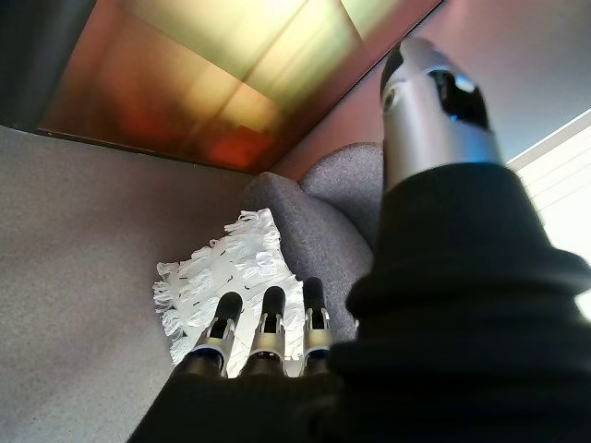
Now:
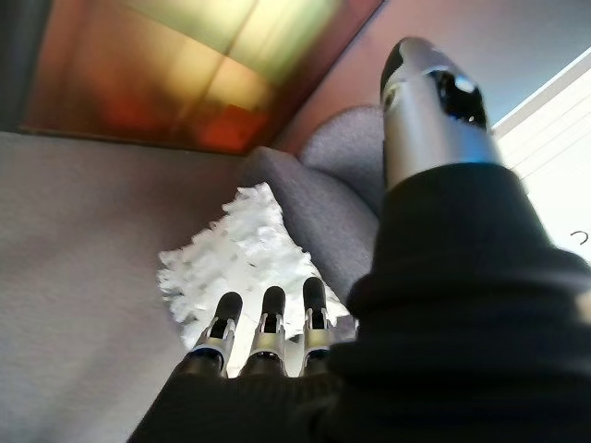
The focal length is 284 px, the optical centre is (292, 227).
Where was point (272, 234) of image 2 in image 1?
[269, 260]
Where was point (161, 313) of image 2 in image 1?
[152, 325]
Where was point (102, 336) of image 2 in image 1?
[93, 343]
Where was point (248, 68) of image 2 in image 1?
[263, 95]
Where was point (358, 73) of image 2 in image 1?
[365, 109]
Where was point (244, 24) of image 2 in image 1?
[263, 55]
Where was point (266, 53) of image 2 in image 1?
[281, 82]
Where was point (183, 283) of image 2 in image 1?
[177, 298]
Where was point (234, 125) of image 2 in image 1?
[242, 144]
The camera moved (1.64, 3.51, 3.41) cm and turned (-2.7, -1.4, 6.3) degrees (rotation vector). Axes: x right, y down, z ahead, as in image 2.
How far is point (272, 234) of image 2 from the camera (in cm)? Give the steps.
Match in image 1: (269, 260)
Lens distortion: small
Corrected for the turn = (269, 260) rotated by (2.7, 1.4, -6.3) degrees = (279, 248)
Parallax in y = 248 − 234 = 14 px
Pixels from centre = 248 − 227 = 21 px
Depth = (focal length × move down − pixels from centre × move ahead) ÷ parallax = (284 × 3.51 − 21 × 3.41) ÷ 14 = (996.84 − 71.61) ÷ 14 = 925.23 ÷ 14 = 66.1 cm
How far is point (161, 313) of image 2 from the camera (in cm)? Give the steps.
Match in image 1: (152, 325)
Lens distortion: small
Corrected for the turn = (152, 325) rotated by (2.7, 1.4, -6.3) degrees = (173, 323)
Parallax in x = 173 − 161 = 12 px
Pixels from centre = 173 − 292 = -119 px
Depth = (focal length × move right − pixels from centre × move ahead) ÷ parallax = (284 × 1.64 − (-119) × 3.41) ÷ 12 = (465.76 − (-405.79)) ÷ 12 = 871.55 ÷ 12 = 72.6 cm
